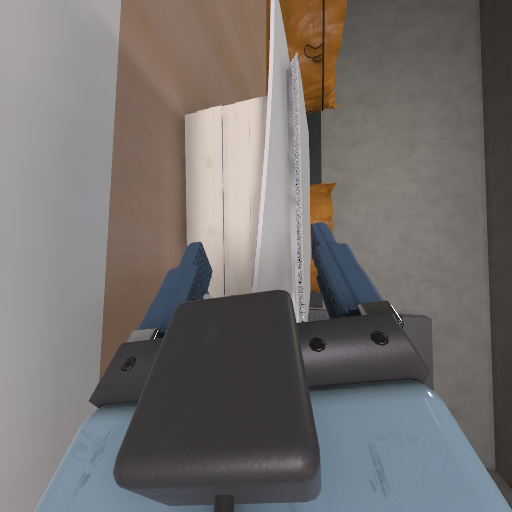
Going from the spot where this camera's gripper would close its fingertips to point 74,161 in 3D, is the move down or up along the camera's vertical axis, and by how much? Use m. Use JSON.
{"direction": "up", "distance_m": 0.077}

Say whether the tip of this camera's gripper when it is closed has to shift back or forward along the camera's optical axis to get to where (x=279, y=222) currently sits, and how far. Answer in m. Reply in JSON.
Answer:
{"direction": "forward", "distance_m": 0.096}

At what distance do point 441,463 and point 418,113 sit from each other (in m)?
4.21

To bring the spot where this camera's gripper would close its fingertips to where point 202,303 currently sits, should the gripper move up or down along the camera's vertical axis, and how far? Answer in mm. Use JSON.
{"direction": "down", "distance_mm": 17}

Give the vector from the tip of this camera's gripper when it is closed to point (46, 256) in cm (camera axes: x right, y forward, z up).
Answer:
(-16.3, 1.0, -0.5)

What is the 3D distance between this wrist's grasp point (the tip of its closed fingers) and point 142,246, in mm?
171

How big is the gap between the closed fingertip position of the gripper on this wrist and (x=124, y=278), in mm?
166

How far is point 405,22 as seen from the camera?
308.8cm

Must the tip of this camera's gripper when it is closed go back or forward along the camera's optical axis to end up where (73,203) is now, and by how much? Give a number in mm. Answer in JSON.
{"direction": "forward", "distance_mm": 29}

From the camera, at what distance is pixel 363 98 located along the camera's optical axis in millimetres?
3210

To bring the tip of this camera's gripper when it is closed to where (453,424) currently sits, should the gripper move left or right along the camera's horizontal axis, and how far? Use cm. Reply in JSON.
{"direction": "right", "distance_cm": 4.0}

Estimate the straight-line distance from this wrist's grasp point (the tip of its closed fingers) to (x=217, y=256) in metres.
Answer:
0.18

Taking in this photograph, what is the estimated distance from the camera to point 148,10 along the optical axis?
27.2 centimetres

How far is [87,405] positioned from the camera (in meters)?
0.20

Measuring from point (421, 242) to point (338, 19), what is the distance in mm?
2776

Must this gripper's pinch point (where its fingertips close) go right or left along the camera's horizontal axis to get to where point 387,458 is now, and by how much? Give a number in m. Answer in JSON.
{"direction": "right", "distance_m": 0.024}

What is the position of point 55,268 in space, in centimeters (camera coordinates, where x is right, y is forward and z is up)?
(-16.0, 17.4, -1.0)

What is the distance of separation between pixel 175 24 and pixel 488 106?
414.4 centimetres

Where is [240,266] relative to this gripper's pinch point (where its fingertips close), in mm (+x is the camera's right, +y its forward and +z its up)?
(-24, 163, -21)

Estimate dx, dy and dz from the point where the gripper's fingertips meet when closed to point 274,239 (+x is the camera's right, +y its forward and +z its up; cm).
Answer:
(1.9, 8.2, 1.3)
